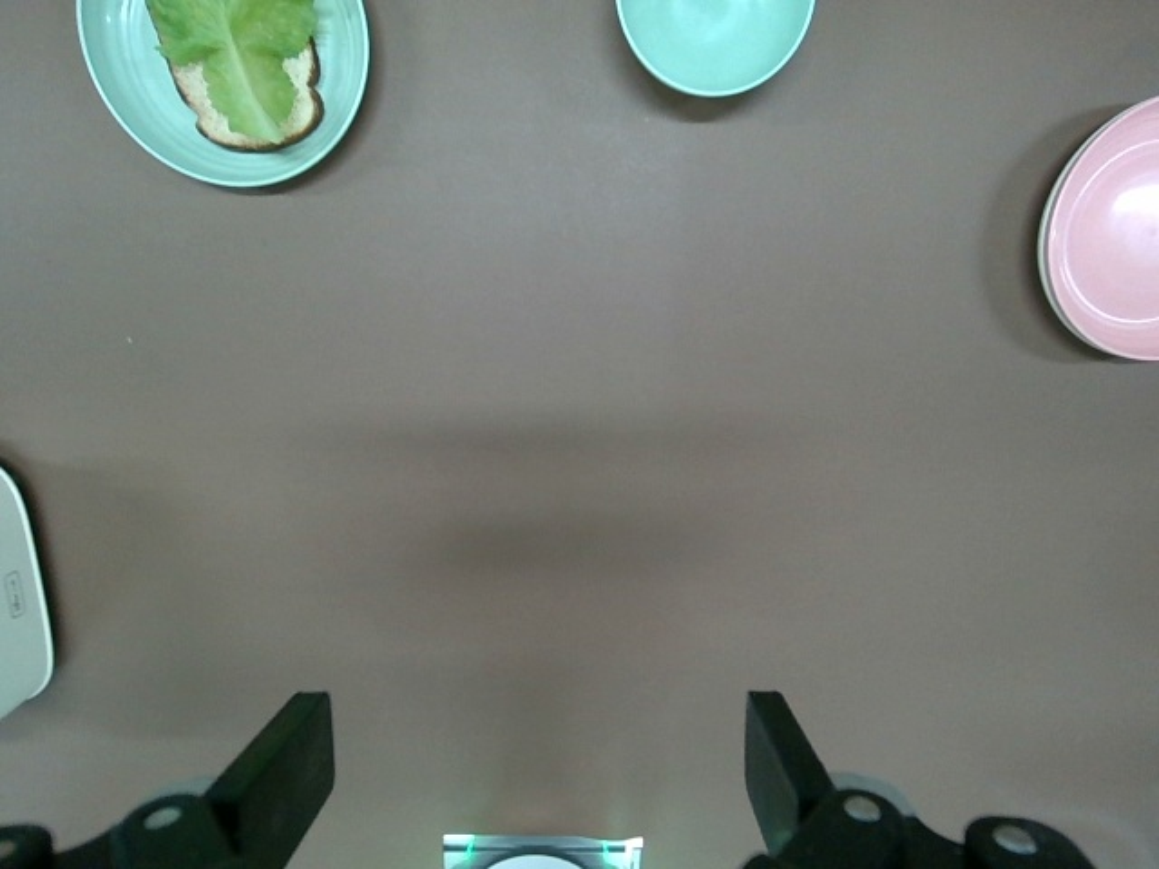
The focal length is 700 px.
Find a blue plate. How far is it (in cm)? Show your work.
Position in the image: (707, 46)
Edges: (632, 47), (797, 47)
Apparent size = 797 - 632 = 165 px
Real size ≈ 11.1 cm
Depth = focal length * real size / apparent size = 700 * 11.1 / 165 = 47.1 cm
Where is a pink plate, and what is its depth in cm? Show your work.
Position in the image: (1100, 234)
Edges: (1100, 131), (1100, 348)
Apparent size = 348 - 131 = 217 px
Real size ≈ 16.3 cm
Depth = focal length * real size / apparent size = 700 * 16.3 / 217 = 52.6 cm
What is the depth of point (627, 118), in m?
0.530
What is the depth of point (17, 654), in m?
0.569
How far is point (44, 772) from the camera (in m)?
0.654
